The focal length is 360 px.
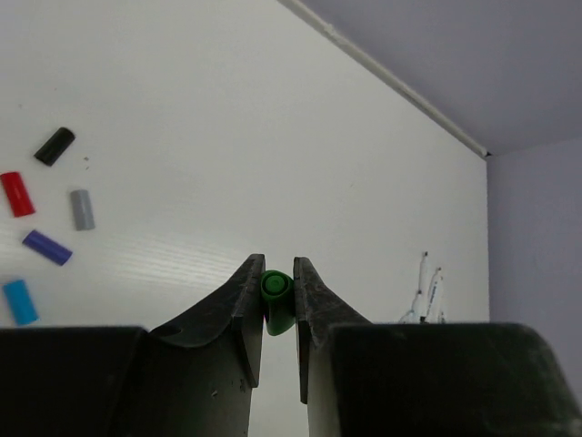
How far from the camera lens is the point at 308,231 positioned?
0.426 meters

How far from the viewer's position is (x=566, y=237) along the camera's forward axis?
699mm

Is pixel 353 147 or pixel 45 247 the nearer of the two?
pixel 45 247

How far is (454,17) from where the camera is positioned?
0.467 m

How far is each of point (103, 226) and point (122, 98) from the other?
0.111 m

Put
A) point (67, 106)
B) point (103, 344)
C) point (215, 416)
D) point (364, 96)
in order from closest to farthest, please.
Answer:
point (103, 344) → point (215, 416) → point (67, 106) → point (364, 96)

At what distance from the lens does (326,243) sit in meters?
0.442

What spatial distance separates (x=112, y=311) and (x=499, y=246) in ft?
2.583

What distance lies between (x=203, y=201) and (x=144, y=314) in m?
0.113

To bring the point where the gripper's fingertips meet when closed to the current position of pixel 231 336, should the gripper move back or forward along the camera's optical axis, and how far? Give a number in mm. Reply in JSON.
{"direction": "back", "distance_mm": 76}

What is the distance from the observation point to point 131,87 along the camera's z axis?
12.11 inches

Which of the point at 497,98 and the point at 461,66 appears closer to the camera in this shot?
the point at 461,66

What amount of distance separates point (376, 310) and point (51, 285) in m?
0.383

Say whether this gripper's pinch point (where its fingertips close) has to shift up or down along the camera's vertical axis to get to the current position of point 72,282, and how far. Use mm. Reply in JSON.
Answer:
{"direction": "down", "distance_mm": 28}

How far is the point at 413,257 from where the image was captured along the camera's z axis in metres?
0.567

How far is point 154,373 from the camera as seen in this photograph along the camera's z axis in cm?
4.1

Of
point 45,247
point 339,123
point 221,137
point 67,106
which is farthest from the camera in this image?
point 339,123

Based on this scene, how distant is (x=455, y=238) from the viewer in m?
0.667

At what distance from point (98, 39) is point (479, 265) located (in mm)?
732

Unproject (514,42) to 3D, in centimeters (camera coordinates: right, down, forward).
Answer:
(31.2, -25.6, 49.8)

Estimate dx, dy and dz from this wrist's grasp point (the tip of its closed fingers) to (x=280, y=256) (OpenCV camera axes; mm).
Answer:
(-9, 20, 244)

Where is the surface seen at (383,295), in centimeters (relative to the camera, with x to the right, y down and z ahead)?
(12.7, 10.2, 50.5)

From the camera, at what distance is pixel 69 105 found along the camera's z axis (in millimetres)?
275

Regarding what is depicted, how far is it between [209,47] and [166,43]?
1.82 inches

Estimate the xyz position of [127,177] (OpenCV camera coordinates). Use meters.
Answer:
(-0.140, -0.038, 0.298)

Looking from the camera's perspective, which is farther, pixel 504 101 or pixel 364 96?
pixel 504 101

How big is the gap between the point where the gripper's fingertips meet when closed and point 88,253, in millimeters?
196
